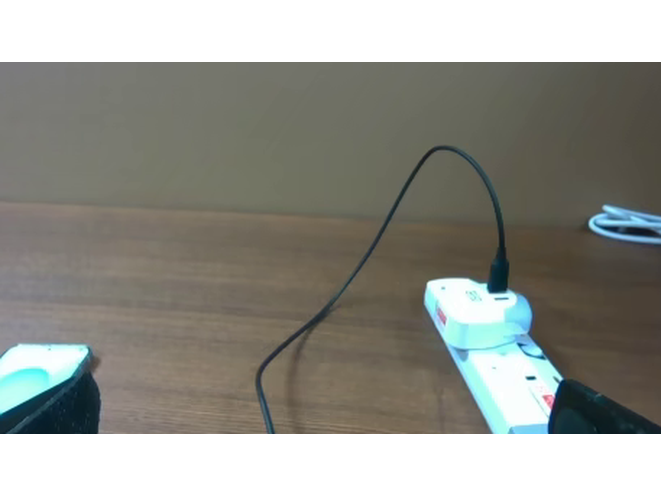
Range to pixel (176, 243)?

It's 56.2 centimeters away.

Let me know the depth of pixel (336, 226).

That's 61.7 centimeters.

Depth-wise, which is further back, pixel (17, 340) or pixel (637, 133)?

Pixel (637, 133) lies farther out.

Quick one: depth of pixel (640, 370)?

38.6 centimeters or so.

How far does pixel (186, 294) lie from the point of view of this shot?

46.7 centimeters or so.

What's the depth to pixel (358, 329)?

I'd say 42.5 centimeters.

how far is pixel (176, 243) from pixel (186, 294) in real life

It comes to 11.6 centimeters.

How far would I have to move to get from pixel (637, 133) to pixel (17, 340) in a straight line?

They're about 70.8 centimeters apart.

